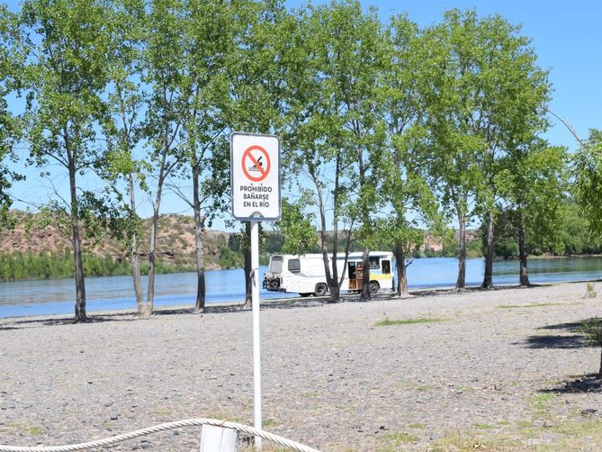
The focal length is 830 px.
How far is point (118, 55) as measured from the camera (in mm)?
33633

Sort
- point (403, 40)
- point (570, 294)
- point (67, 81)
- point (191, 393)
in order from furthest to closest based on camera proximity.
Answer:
point (403, 40), point (570, 294), point (67, 81), point (191, 393)

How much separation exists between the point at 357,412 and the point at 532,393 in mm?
2463

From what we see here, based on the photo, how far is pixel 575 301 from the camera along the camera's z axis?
3209 centimetres

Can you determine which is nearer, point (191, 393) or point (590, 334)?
point (191, 393)

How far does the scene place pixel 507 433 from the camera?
828cm

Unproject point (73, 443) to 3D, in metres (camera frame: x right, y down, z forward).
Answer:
(-2.42, 2.31, 8.87)

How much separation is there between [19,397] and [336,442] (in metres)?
6.31

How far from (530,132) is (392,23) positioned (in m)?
10.3

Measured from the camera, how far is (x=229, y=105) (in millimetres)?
34665

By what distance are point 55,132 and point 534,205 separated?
29163 mm

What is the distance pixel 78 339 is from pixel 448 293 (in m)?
27.5

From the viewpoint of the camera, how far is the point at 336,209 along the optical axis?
134 ft

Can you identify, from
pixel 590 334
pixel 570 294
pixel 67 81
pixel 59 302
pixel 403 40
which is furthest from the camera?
pixel 59 302

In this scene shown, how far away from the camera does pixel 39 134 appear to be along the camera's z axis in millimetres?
30413

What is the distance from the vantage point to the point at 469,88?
46.2m

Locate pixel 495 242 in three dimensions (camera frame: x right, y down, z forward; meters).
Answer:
(12.73, 1.09, 53.96)

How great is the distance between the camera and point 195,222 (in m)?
37.5

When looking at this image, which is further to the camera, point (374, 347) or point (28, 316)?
point (28, 316)

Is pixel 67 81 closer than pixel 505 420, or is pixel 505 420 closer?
pixel 505 420

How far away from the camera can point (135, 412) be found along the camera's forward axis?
417 inches

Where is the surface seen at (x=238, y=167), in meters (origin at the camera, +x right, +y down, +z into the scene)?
(-0.60, -0.56, 7.94)

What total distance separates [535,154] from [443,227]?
8.53m
